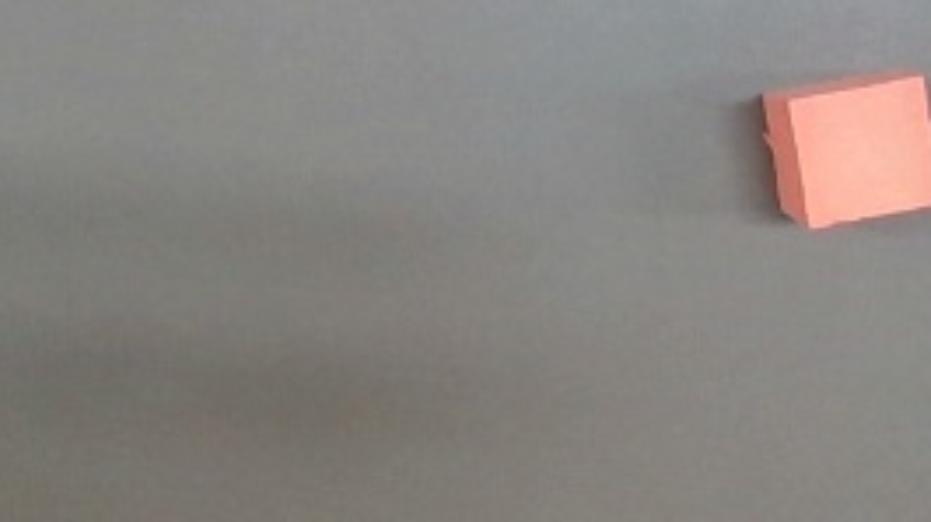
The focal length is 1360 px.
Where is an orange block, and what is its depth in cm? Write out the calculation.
Pixel: (855, 138)
Edge pixels: (842, 83), (865, 218)
Apparent span = sqrt((865 - 842)^2 + (218 - 83)^2) = 137 px
Real span: about 6.1 cm
Distance from the camera = focal length * real span / apparent span = 1360 * 6.1 / 137 = 60.6 cm
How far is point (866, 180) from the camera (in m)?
0.60
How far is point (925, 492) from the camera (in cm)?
67.9
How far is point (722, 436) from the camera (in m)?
0.67
